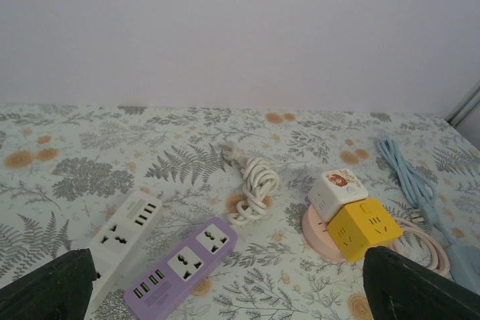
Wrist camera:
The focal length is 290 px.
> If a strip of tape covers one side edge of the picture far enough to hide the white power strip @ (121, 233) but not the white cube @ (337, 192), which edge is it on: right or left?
Left
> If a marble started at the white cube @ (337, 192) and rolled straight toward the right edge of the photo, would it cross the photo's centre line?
No
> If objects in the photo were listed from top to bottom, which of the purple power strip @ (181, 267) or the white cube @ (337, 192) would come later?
The purple power strip
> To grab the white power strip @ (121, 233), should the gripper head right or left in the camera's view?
Left
